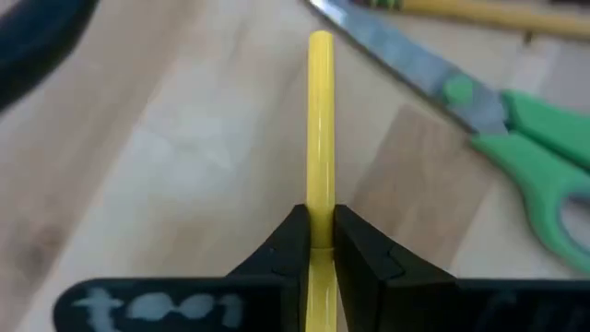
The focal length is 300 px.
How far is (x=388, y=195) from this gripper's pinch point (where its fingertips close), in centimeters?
2.7

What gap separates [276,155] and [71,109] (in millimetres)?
82

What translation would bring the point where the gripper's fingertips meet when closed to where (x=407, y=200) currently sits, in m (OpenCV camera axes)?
(0.033, -0.007, 0.006)

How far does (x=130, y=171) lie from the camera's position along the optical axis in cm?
11.4

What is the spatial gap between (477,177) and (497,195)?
0.035ft

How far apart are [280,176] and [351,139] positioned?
3.1cm

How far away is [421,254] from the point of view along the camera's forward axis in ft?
0.378

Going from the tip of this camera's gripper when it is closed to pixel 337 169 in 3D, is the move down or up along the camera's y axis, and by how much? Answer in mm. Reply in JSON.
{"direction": "up", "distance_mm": 19}

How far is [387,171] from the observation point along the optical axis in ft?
0.381

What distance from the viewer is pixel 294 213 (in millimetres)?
98

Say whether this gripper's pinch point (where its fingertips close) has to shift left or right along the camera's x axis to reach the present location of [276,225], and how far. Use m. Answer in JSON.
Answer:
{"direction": "left", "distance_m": 0.018}

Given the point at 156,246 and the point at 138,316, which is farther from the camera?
the point at 156,246

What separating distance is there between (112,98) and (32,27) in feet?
0.137

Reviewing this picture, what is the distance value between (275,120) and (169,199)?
5.1 cm

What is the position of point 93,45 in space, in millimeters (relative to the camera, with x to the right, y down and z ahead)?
(-80, -48, 116)

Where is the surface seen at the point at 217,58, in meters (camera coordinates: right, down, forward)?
(-0.031, -0.043, 0.117)

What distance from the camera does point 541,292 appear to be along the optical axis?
3.5cm

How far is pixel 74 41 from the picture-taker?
116 millimetres

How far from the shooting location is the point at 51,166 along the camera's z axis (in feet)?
0.373

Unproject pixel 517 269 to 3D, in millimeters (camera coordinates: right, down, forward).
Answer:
(86, 39, 116)

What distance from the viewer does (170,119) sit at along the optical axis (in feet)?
0.379

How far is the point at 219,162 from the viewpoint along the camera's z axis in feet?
0.378

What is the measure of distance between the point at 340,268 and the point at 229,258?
44 mm

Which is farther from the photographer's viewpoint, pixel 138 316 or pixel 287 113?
pixel 287 113
